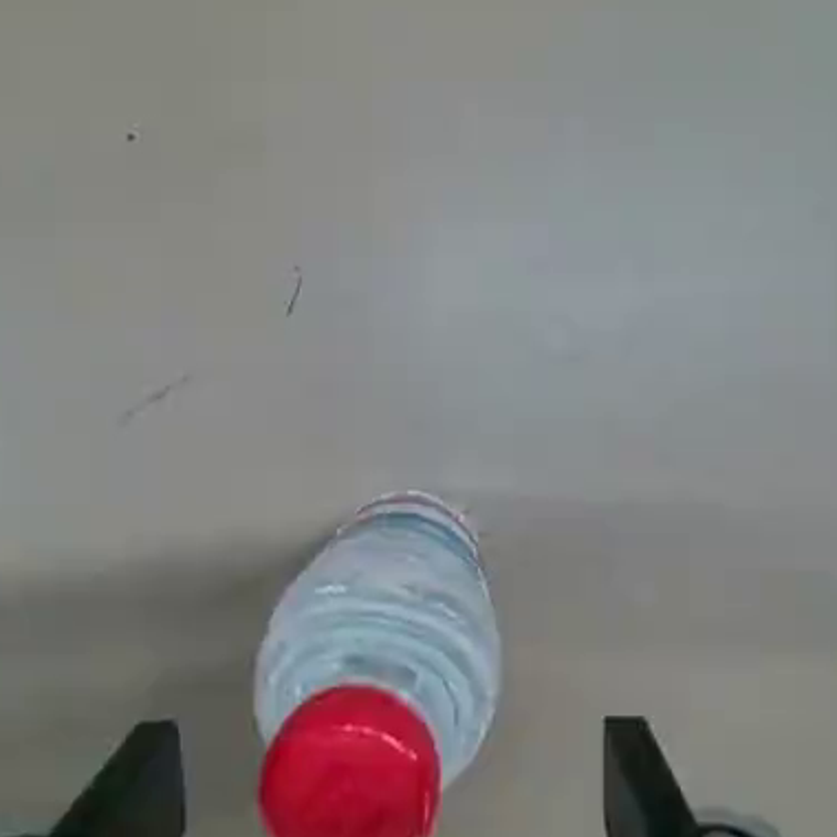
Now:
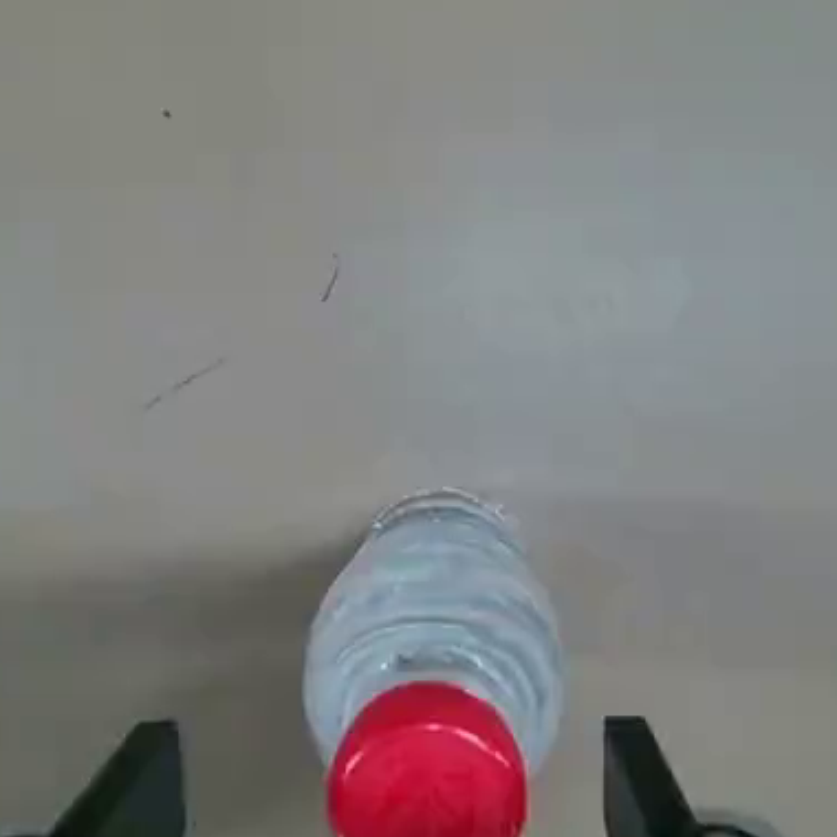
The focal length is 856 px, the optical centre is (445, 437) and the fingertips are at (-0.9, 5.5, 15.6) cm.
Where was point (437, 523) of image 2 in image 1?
[386, 530]
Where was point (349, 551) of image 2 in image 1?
[310, 557]
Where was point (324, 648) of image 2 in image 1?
[270, 654]
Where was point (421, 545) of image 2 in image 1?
[368, 554]
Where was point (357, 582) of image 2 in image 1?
[303, 591]
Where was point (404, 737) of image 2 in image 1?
[324, 739]
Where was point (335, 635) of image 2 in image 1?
[280, 641]
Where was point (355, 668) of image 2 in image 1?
[300, 672]
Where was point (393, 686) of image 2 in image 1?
[322, 690]
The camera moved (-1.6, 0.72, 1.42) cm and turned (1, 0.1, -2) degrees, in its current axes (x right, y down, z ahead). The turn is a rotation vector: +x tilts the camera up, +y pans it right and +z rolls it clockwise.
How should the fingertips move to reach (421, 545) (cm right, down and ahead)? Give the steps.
In image 1: (368, 554)
Lens distortion: small
Corrected for the turn = (368, 554) rotated by (-1, -0.1, 2) degrees = (362, 566)
Shift in x = 362 - 421 = -59 px
Pixels from centre = 362 - 445 = -83 px
Depth = (focal length × move right - pixels from centre × move ahead) / shift = (856 × (-1.6) - (-83) × 1.42) / (-59) = (-1369.6 - (-117.86)) / (-59) = -1251.74 / (-59) = 21.2 cm
Right of the camera = (x - centre x) × depth / focal length = (421 - 445) × 21.2 / 856 = -0.6 cm
Down from the camera = (y - centre y) × depth / focal length = (545 - 437) × 21.2 / 856 = 2.7 cm
From the fingertips = (right, down, depth) - fingertips = (-0.6, 2.7, 21.2) - (-0.9, 5.5, 15.6) = (0.3, -2.8, 5.6) cm
Is that point where the fingertips would close? no
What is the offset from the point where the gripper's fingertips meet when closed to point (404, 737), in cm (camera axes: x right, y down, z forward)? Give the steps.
In image 1: (324, 739)
Lens distortion: small
Corrected for the turn = (324, 739) rotated by (-1, -0.1, 2) degrees = (311, 752)
Shift in x = 311 - 404 = -93 px
Pixels from centre = 311 - 445 = -134 px
Depth = (focal length × move right - pixels from centre × move ahead) / shift = (856 × (-1.6) - (-134) × 1.42) / (-93) = (-1369.6 - (-190.28)) / (-93) = -1179.32 / (-93) = 12.7 cm
Right of the camera = (x - centre x) × depth / focal length = (404 - 445) × 12.7 / 856 = -0.6 cm
Down from the camera = (y - centre y) × depth / focal length = (737 - 437) × 12.7 / 856 = 4.5 cm
From the fingertips = (right, down, depth) - fingertips = (-0.6, 4.5, 12.7) - (-0.9, 5.5, 15.6) = (0.3, -1.0, -2.9) cm
Is that point where the fingertips would close? maybe
